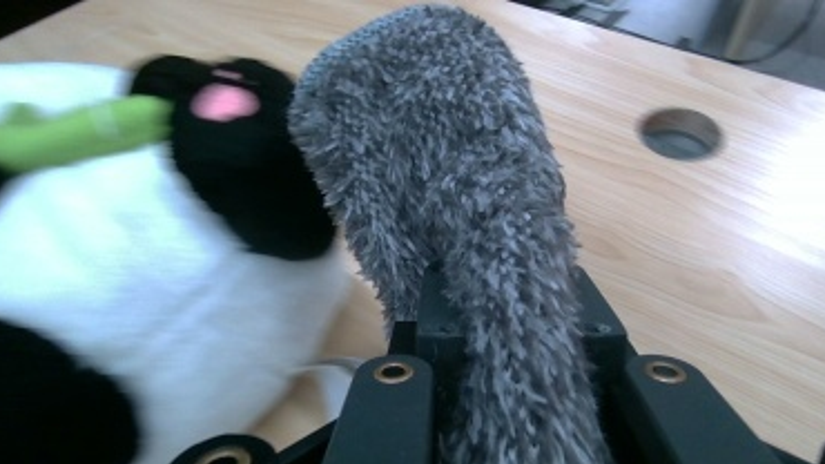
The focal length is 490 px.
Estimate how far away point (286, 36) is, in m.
0.400
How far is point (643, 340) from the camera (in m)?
0.219
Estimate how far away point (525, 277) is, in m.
0.080
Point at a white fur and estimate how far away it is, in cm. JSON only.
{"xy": [125, 273], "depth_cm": 14.2}
